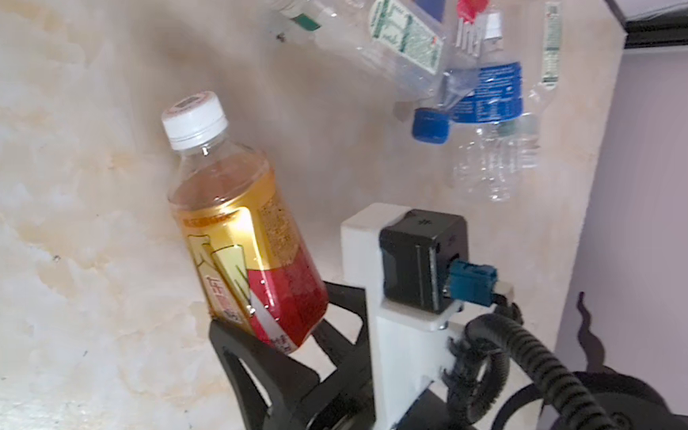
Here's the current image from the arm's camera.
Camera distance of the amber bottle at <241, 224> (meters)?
It's roughly 0.255m from the lens.
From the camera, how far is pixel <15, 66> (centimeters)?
Approximately 25.3cm.
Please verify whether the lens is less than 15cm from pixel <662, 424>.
no
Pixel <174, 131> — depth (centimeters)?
Roughly 25.8cm.
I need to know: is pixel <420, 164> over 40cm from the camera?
yes
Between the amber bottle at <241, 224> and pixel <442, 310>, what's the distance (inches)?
The distance is about 3.9in.
